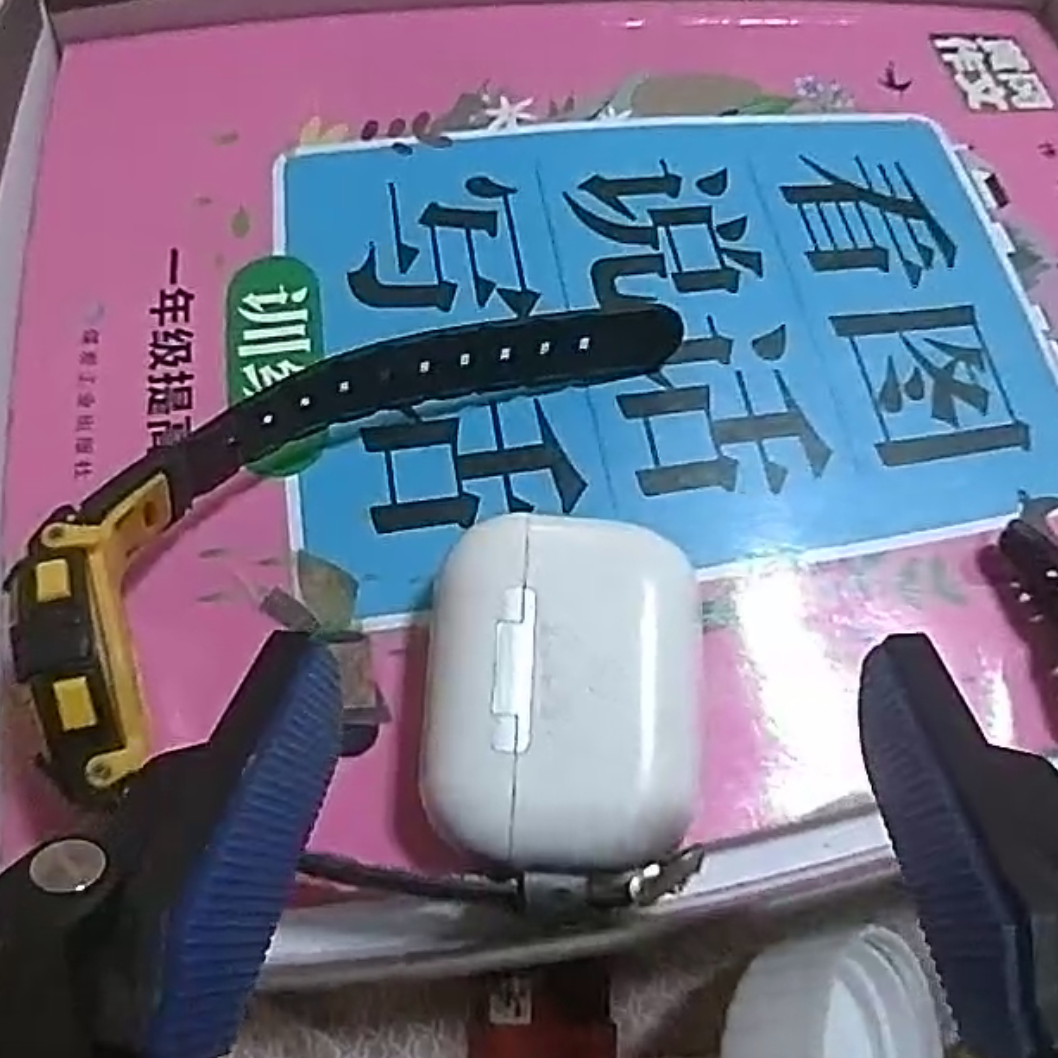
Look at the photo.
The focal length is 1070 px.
<question>Would the white earbud case at <560, 680> turn out too wide for fingers spreading to 0.02 meters? Return a boolean.</question>
<answer>True</answer>
<question>With the white earbud case at <560, 680> as the destination, does the pink book travel closer to the camera or farther from the camera?</question>
<answer>closer</answer>
<question>Quick one: is the yellow-and-black watch farther from the lens than the pink book, or closer?</question>
<answer>closer</answer>
<question>Which side of the image would the yellow-and-black watch move toward on its way to the pink book, the left or the right?</question>
<answer>right</answer>
